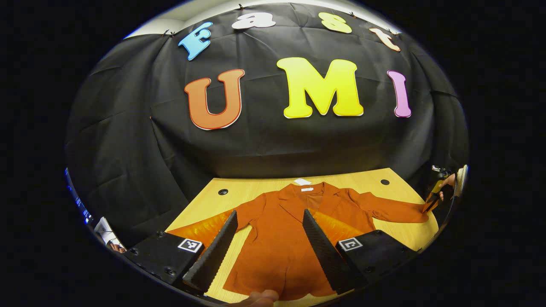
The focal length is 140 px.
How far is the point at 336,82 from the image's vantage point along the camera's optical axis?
1.434 feet

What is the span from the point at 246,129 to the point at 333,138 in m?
0.377

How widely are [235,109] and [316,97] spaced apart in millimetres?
343

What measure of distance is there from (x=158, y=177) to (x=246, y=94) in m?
0.714

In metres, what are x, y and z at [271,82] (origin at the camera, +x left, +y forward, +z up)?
(0.001, 0.482, 0.342)

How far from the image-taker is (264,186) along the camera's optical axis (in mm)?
663

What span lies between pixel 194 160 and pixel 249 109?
0.459 meters

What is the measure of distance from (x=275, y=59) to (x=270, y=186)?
672mm

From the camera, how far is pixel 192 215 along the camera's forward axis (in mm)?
466

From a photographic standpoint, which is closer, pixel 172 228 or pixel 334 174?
pixel 172 228

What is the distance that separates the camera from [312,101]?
1.601 ft

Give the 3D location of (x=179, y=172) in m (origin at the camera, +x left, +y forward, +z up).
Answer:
(0.566, 0.694, -0.107)

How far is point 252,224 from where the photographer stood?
422mm

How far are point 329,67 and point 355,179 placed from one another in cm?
61.1

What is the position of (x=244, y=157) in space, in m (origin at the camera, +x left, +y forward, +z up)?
(0.129, 0.630, -0.002)

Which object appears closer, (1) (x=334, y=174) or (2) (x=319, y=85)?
(2) (x=319, y=85)

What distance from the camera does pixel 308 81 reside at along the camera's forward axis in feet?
1.492

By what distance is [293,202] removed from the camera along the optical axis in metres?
0.520

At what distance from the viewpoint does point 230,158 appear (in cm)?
64.7

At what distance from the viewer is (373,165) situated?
0.594 metres
